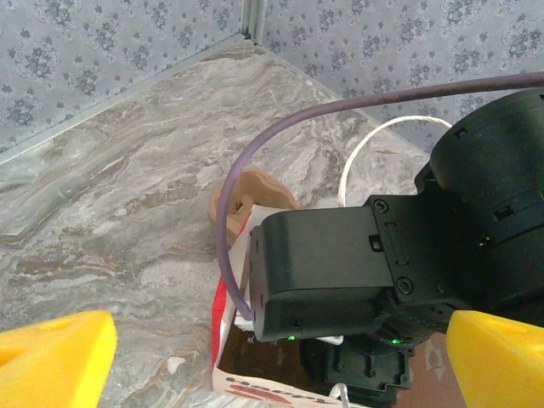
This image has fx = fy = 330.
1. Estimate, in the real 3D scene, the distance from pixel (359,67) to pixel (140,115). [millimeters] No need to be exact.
474 mm
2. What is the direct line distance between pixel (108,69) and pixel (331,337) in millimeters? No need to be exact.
614 mm
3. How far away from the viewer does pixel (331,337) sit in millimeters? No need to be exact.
233 mm
